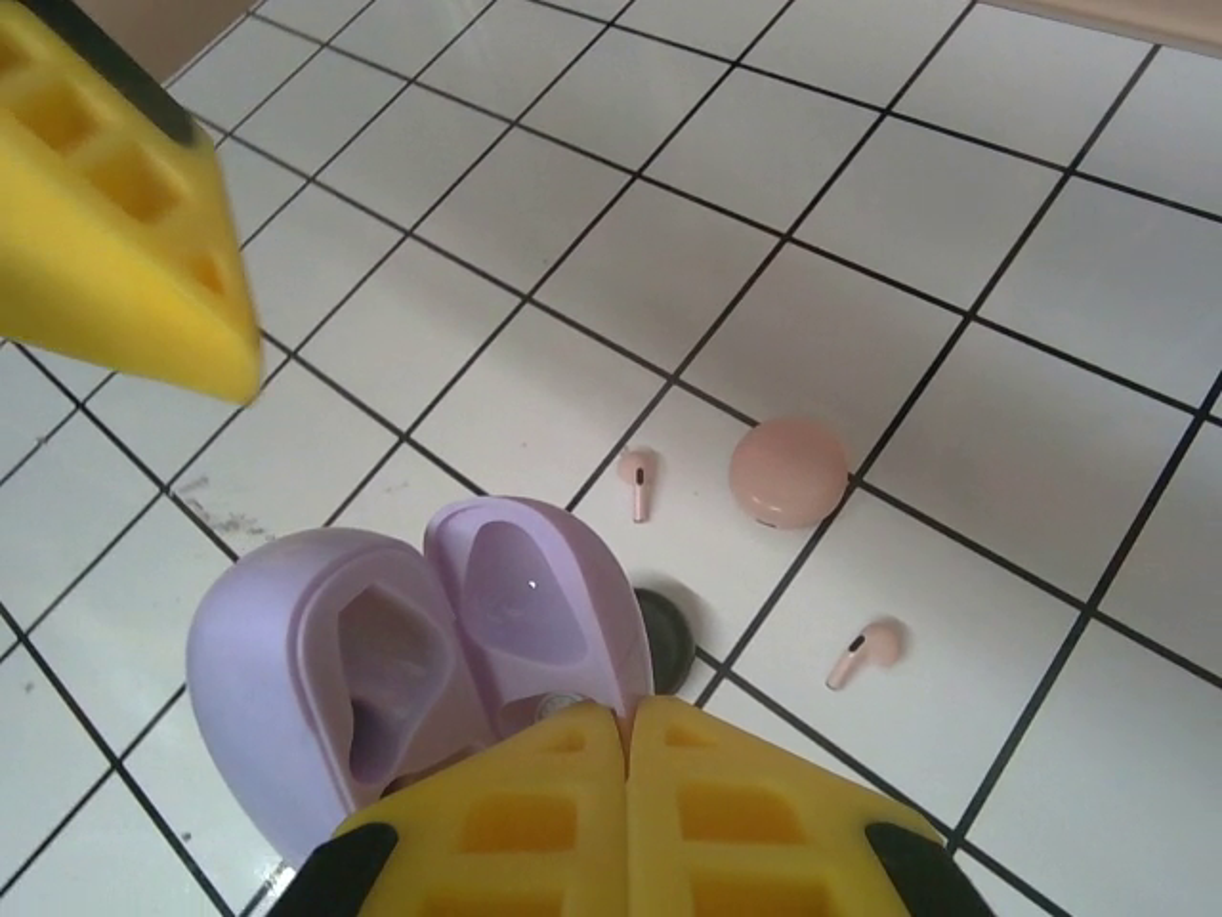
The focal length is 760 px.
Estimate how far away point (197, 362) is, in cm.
11.0
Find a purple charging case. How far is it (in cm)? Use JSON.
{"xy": [358, 660], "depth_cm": 8.1}
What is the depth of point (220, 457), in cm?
41.1
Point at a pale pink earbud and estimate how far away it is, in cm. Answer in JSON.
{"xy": [881, 640], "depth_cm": 29.3}
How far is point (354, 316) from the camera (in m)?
0.434
